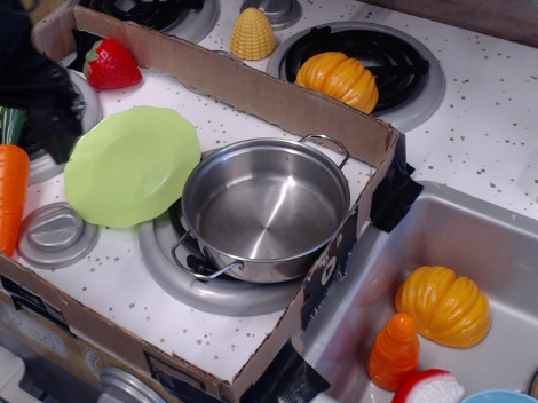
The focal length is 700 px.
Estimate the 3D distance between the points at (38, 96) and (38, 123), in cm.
1.4
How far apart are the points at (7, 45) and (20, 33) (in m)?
0.01
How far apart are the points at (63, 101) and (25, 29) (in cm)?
4.6
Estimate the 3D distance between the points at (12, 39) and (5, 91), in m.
0.03
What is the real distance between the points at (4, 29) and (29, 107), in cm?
4.1
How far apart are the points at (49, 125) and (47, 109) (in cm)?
1.0
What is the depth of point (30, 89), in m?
0.37
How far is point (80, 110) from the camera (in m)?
0.36
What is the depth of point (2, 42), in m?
0.35
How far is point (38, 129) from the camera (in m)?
0.37
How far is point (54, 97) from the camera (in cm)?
35.8
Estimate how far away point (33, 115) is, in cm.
35.6
